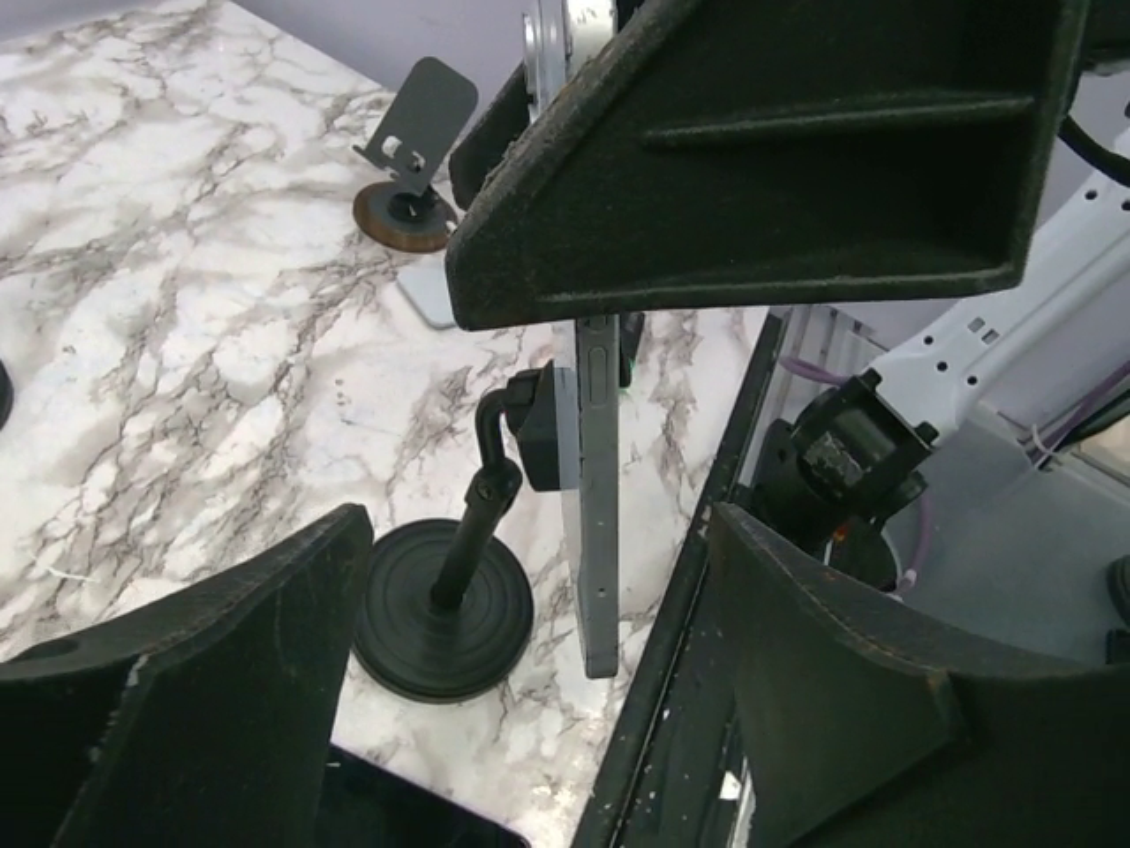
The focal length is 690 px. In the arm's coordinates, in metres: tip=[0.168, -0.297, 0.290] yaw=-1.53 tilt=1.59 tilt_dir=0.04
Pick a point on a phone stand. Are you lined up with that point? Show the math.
Phone stand: pixel (444, 610)
Spot straight below the gripper: (539, 520)
Gap right in the picture ≈ 0.013 m (measured in the arm's xy plane; from this camera angle, the point appears left of the landing spot)
Gap up in the picture ≈ 0.103 m (measured in the arm's xy plane; from this camera angle, the point appears below the landing spot)
Picture right, in the arm's axes = (cos(yaw), sin(yaw)) = (cos(-1.53), sin(-1.53)) = (0.041, -0.999)
Picture up, in the arm's axes = (-sin(yaw), cos(yaw)) = (0.999, 0.041)
Move = gap right * picture right + gap up * picture up = 0.013 * (0.041, -0.999) + 0.103 * (0.999, 0.041) = (0.103, -0.009) m
Target = tip + move = (0.168, -0.297) + (0.103, -0.009) = (0.271, -0.306) m
Distance to move = sqrt(0.103^2 + (-0.009)^2) = 0.103 m
Lined up (within 0.02 m)? 0.103 >= 0.02, so no
